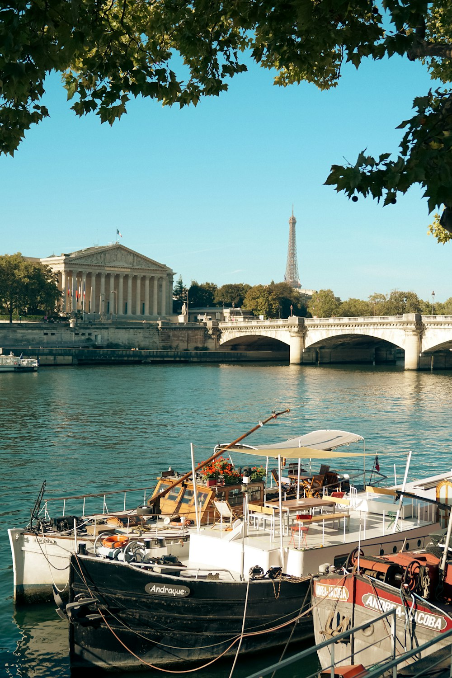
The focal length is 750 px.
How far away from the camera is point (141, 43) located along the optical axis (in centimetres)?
973

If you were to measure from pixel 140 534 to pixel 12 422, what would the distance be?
26912 millimetres

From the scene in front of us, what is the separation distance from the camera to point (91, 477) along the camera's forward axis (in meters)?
28.2

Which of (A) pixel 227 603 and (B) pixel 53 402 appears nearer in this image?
(A) pixel 227 603

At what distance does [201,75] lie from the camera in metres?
9.16

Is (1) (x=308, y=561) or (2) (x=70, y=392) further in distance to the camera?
(2) (x=70, y=392)

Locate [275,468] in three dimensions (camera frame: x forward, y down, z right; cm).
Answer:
(2183, 376, 146)

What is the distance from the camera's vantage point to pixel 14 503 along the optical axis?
24094 millimetres

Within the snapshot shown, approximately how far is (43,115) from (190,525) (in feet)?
37.1

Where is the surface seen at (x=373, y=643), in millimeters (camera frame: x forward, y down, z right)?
(11148, 4534, 2198)

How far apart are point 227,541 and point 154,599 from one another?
2.02 m

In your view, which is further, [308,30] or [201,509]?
[201,509]

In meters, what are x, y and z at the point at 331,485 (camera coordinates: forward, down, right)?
(19.59, 3.84, 2.76)

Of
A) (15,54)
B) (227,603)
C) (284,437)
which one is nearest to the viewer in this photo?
(15,54)

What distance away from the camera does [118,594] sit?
13695 millimetres

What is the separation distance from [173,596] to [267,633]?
1.98 m

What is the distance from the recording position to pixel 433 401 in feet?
177

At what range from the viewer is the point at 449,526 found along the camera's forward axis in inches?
427

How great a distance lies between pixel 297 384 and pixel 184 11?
59.7 m

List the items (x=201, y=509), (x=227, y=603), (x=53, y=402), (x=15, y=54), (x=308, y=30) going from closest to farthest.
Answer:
(x=15, y=54), (x=308, y=30), (x=227, y=603), (x=201, y=509), (x=53, y=402)

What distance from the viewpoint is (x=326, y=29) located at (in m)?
7.95

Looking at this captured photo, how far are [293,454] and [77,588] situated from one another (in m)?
4.92

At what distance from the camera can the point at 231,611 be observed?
13.7 metres
